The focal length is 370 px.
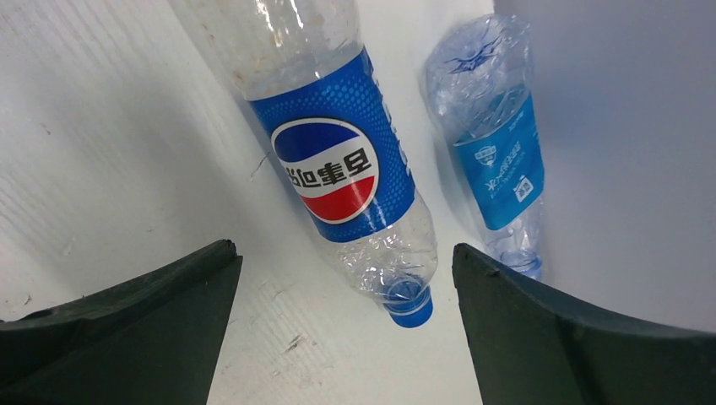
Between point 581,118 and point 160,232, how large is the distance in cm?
26.6

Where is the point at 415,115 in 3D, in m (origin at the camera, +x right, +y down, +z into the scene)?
(0.038, -0.059, 0.234)

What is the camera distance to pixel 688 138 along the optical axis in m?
0.20

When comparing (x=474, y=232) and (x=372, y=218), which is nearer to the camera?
(x=372, y=218)

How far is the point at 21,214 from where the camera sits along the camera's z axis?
0.482 feet

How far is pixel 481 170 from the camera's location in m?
0.22

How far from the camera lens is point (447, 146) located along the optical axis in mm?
252

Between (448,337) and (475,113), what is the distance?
18.9cm

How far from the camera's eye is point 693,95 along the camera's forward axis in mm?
189

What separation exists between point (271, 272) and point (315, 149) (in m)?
0.09

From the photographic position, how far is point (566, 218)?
301 mm

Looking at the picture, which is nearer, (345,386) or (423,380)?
(345,386)

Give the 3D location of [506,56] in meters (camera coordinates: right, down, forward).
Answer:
(0.084, -0.084, 0.202)

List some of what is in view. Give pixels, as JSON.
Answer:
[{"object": "crumpled clear bottle", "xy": [499, 161]}, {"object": "clear Pepsi bottle", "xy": [338, 161]}]

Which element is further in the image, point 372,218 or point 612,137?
point 612,137

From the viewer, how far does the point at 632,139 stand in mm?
225

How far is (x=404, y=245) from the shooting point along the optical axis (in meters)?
0.19

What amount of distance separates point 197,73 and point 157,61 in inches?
0.66
